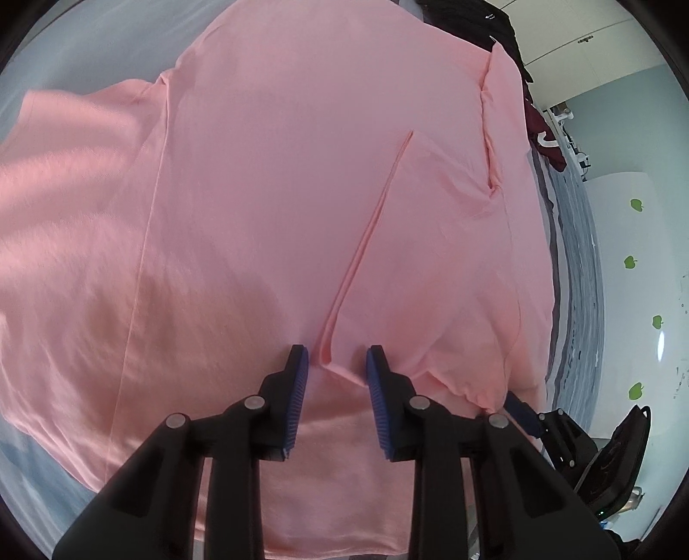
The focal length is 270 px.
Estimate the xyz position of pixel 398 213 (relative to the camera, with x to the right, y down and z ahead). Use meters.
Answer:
(0.042, -0.051, 0.187)

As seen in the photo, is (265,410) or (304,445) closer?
(265,410)

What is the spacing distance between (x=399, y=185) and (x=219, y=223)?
13.2 centimetres

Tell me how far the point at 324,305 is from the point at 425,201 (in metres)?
0.119

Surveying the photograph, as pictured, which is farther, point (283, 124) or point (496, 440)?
point (283, 124)

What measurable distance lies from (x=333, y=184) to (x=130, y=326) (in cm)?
15.1

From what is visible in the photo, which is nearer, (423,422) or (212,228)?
(423,422)

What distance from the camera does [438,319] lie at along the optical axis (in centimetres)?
18.3

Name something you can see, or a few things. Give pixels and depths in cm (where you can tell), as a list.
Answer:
- maroon garment (547, 138): 46.2 cm
- pale grey-blue bedsheet (86, 47)

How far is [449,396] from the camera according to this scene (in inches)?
7.33

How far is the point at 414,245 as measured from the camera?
0.621ft

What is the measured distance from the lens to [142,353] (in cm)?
10.9

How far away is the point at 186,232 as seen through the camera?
0.122 metres

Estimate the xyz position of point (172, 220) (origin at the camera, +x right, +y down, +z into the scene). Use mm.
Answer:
(-90, -33, 119)

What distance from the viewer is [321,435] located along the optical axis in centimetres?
14.3

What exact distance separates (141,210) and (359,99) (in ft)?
0.612

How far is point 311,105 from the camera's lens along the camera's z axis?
6.49 inches

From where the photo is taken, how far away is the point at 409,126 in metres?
0.206
